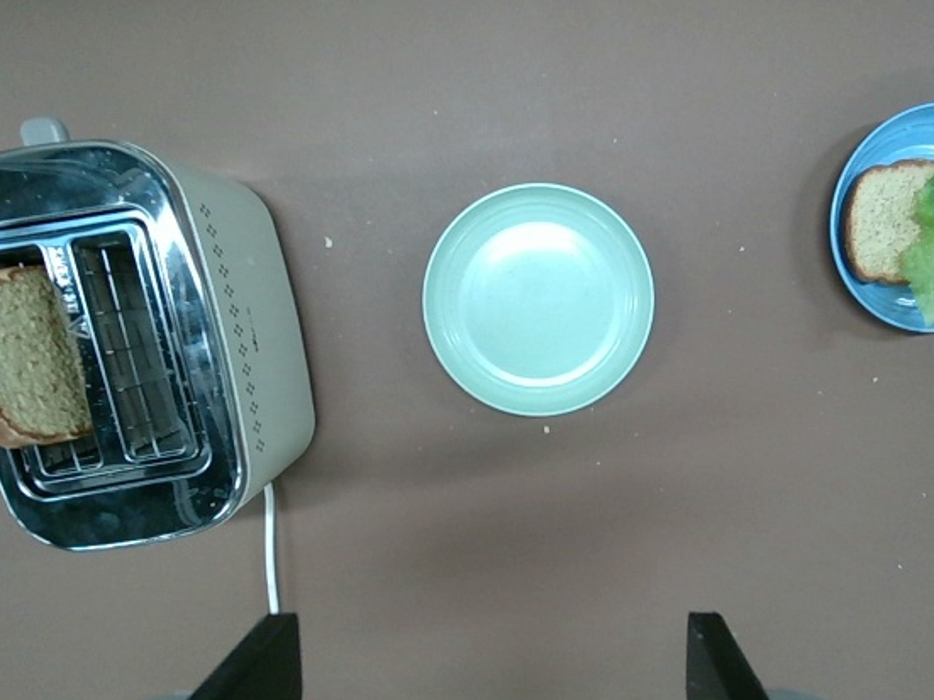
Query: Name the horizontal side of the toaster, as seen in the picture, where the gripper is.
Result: right
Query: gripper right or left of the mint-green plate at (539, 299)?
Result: left
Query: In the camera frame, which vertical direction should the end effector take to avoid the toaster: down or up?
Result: down
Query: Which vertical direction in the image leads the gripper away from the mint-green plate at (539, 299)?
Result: down
